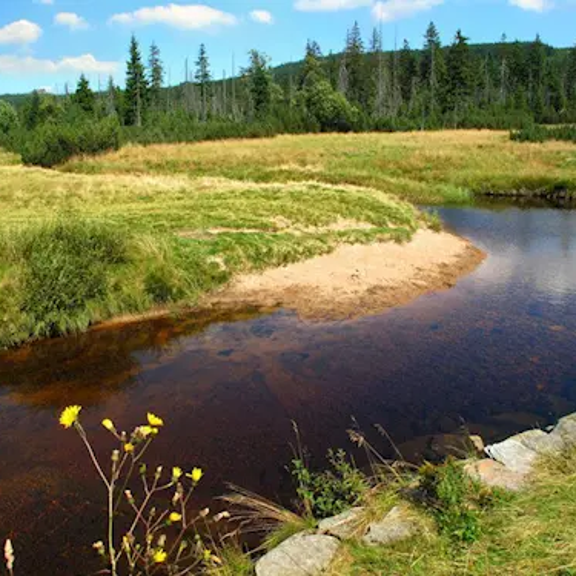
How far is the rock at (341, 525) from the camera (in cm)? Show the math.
Opposite edges: (317, 531), (366, 512)
Actual span ≈ 43.7 cm
Span in the image = sqrt((366 - 317)^2 + (531 - 512)^2) = 53 px
Focal length ≈ 570 px
Depth = focal length * actual span / span in the image = 570 * 43.7 / 53 = 470.0 cm
